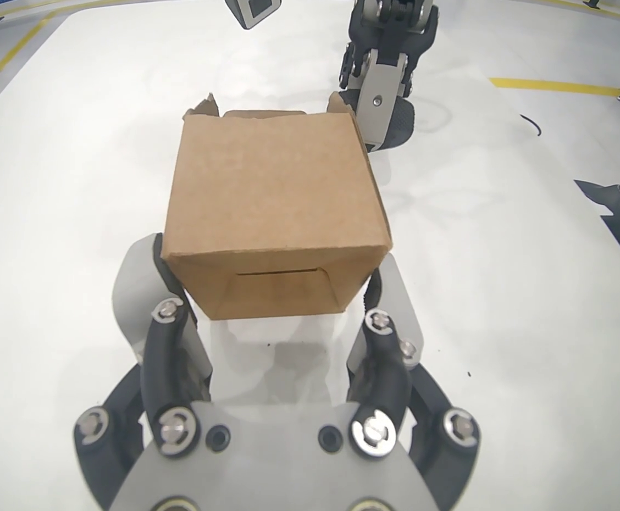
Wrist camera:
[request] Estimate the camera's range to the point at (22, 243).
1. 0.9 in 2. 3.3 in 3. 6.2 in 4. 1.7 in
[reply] 3. 6.2 in
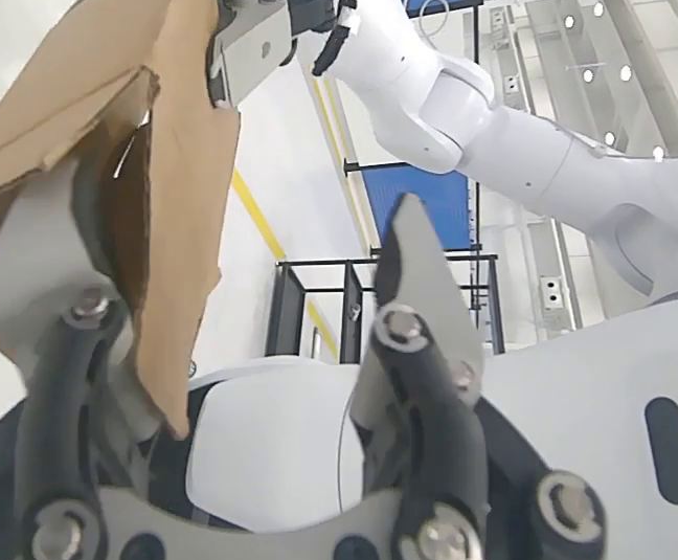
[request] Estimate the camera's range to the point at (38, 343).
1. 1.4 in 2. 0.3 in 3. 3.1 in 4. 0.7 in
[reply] 3. 3.1 in
